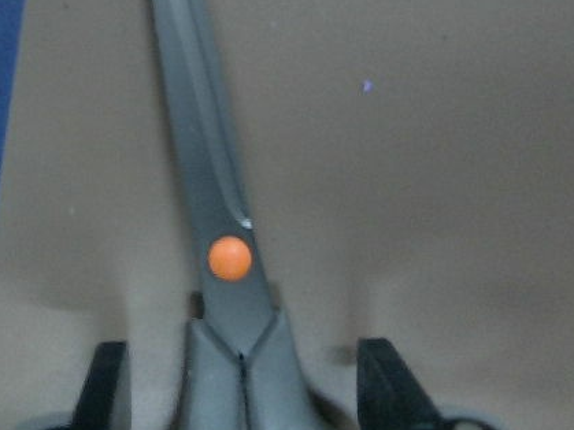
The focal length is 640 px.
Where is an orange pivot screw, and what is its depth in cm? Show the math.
Position in the image: (229, 259)
Edges: (230, 236), (230, 281)
Apparent size = 281 - 236 = 45 px
Actual size ≈ 1.0 cm
Depth = focal length × actual size / apparent size = 640 × 1.0 / 45 = 14.2 cm
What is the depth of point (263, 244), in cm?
15.4
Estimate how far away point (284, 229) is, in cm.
15.3
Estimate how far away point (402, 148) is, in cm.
15.2
